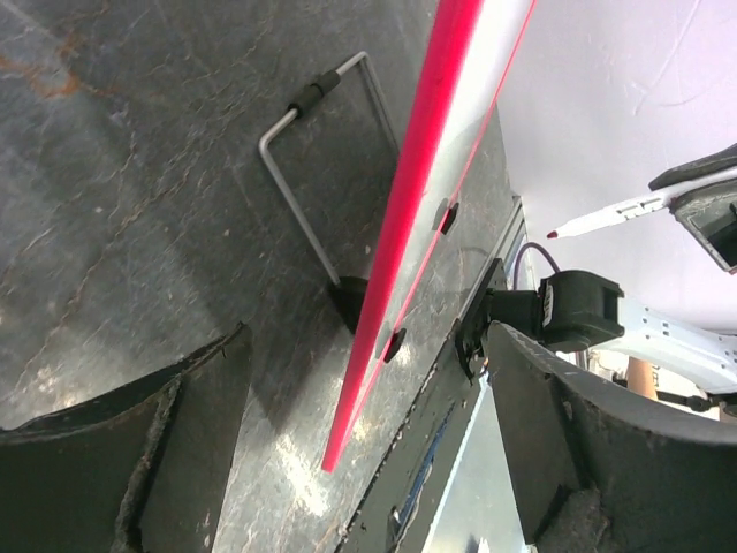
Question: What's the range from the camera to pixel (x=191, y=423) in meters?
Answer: ~0.10 m.

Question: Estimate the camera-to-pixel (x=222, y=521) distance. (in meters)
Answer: ~0.22 m.

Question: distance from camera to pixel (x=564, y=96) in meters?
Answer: ~0.67 m.

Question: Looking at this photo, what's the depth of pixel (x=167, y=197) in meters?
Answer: ~0.20 m.

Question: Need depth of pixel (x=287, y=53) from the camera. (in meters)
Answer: ~0.27 m.

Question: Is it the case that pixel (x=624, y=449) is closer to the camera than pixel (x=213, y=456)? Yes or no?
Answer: Yes.

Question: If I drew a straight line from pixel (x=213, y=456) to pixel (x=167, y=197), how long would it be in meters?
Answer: ~0.13 m.

